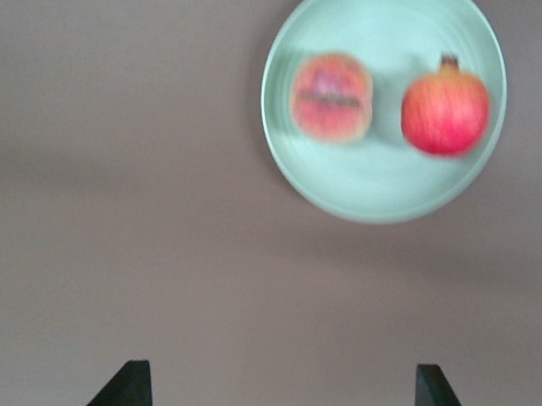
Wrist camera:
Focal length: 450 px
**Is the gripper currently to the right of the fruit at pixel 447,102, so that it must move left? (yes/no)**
No.

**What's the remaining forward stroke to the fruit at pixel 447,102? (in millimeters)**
223 mm.

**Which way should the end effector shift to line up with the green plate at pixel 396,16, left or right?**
Right.

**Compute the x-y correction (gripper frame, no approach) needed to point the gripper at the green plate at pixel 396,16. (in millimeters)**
85 mm right / 205 mm up.

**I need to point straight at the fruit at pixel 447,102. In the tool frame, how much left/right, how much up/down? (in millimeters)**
121 mm right / 123 mm up.

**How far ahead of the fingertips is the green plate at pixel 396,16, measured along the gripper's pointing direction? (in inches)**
10 in.

